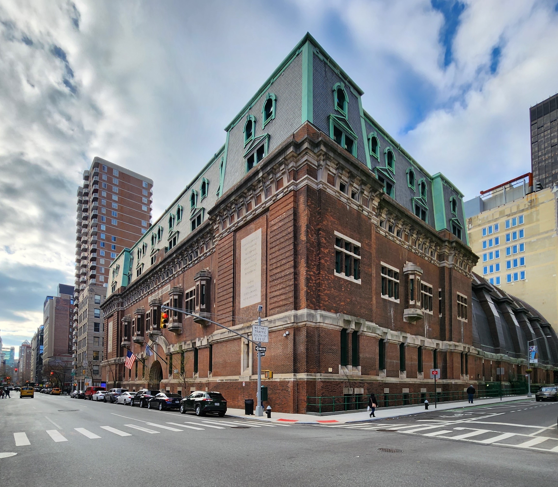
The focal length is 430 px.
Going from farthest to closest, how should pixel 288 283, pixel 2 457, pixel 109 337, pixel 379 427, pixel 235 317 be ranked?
pixel 109 337, pixel 235 317, pixel 288 283, pixel 379 427, pixel 2 457

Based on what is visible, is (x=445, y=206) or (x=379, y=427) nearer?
(x=379, y=427)

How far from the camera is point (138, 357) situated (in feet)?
200

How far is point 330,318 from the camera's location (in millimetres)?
27608

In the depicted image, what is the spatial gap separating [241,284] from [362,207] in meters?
11.2

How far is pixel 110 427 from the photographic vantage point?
60.9 feet

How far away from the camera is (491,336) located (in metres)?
60.4

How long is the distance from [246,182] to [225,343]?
43.7ft

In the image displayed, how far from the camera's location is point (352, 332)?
30.1 metres

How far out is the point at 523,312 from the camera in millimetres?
74114

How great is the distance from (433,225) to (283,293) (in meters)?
25.0

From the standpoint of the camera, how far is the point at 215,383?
3633 cm

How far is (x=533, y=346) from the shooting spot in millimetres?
62635

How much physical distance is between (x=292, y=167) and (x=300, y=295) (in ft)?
28.5

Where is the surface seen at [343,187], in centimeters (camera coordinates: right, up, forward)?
(477, 412, 3132)

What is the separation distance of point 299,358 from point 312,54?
2106 centimetres

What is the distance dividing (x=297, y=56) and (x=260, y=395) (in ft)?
77.7

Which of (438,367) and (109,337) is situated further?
(109,337)

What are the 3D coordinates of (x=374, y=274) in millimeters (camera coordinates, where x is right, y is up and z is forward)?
(7641, -2464, 34103)

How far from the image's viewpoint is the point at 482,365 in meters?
51.9

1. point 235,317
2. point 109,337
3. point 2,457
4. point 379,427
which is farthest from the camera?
point 109,337

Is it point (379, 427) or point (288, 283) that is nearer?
point (379, 427)

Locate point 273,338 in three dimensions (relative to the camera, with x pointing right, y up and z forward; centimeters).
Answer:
(-34, -635, 2861)
